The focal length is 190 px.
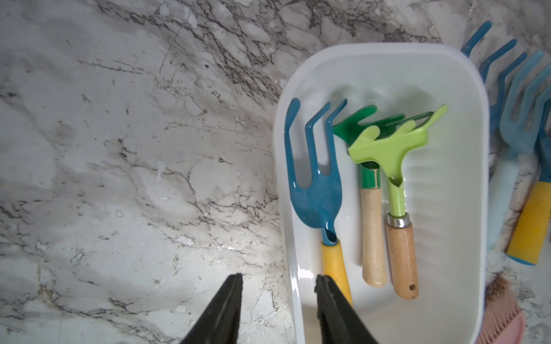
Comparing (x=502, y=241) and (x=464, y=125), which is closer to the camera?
(x=464, y=125)

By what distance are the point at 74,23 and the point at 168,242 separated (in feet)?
0.53

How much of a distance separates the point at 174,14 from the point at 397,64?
0.17 m

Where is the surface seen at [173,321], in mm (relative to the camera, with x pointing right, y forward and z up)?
(-91, 168, -120)

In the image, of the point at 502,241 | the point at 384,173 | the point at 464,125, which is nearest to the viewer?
the point at 464,125

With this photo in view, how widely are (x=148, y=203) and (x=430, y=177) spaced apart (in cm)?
25.5

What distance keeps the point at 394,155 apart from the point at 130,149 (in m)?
0.21

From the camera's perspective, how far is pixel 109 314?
155 millimetres

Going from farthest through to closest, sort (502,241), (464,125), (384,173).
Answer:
(502,241) → (384,173) → (464,125)

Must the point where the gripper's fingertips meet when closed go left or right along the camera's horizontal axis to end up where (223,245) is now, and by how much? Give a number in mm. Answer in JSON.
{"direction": "left", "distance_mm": 49}

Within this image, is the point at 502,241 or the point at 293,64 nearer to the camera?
the point at 293,64

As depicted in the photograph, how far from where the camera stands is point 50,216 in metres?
0.14

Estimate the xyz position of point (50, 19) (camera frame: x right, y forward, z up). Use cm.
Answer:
(-15.2, 12.9, 9.8)

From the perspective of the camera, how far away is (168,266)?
0.535 ft

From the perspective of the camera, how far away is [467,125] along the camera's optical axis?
0.15 m

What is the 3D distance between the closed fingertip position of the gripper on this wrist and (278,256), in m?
0.10

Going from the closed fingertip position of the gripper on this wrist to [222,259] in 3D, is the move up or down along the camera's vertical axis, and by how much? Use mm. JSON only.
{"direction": "down", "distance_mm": 21}

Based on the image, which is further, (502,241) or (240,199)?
(502,241)

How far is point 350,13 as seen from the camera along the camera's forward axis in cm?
18.2

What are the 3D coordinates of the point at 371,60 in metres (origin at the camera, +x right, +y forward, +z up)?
(0.059, 0.122, 0.068)

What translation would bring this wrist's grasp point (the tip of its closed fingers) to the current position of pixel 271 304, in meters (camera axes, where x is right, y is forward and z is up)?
(-0.007, 0.096, -0.070)

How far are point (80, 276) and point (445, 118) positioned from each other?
313 mm

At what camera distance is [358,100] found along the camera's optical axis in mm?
167

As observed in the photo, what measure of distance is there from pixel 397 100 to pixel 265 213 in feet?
0.48

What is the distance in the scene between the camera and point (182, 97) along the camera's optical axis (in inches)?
6.05

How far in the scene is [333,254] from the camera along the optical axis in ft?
0.56

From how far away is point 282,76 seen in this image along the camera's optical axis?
17.2cm
